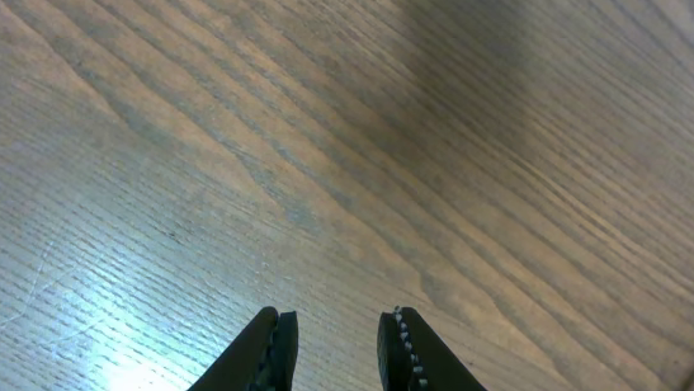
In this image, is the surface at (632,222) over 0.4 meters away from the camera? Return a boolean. False
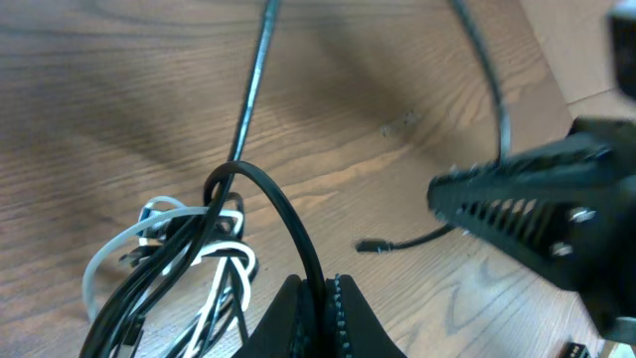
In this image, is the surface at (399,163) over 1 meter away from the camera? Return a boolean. False
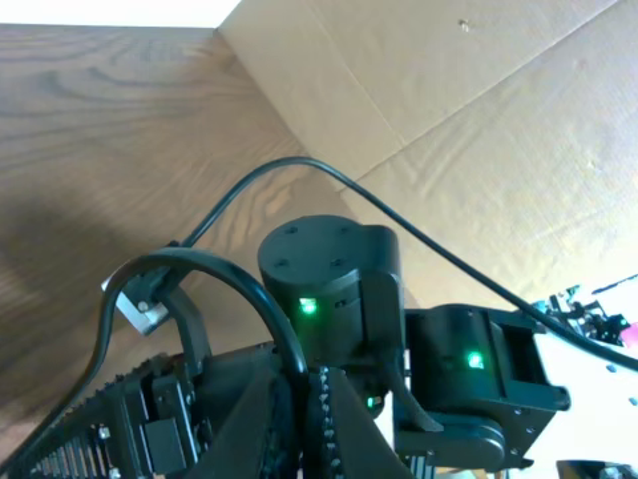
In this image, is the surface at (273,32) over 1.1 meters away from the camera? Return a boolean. False
